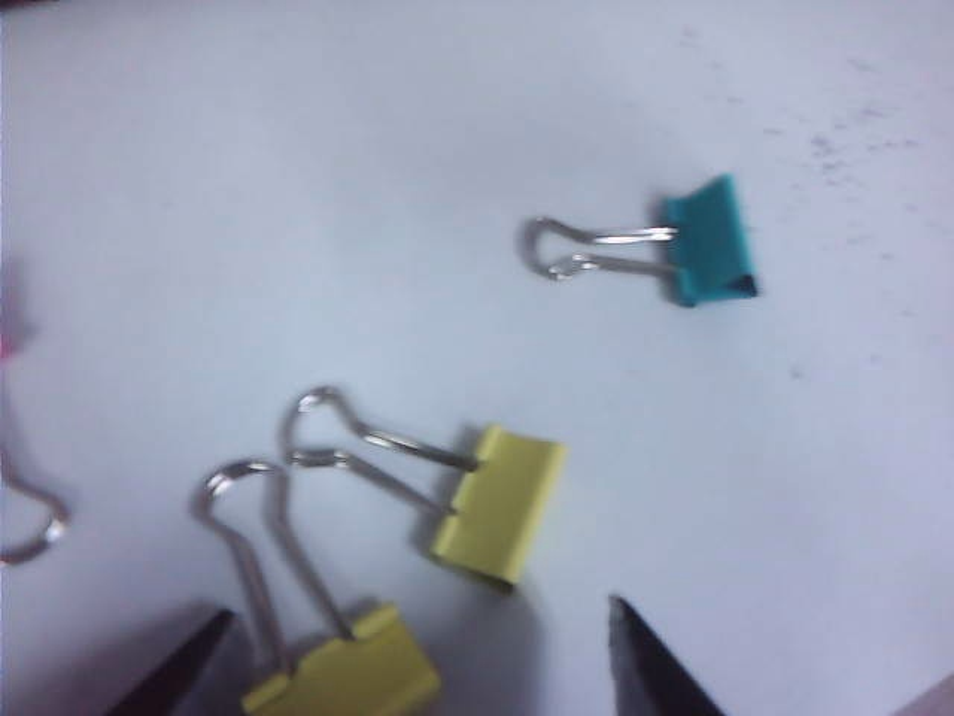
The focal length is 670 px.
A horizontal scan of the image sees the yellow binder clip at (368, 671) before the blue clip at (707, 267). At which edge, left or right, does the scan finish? Right.
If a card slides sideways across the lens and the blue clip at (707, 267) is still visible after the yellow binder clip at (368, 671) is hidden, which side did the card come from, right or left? Left.
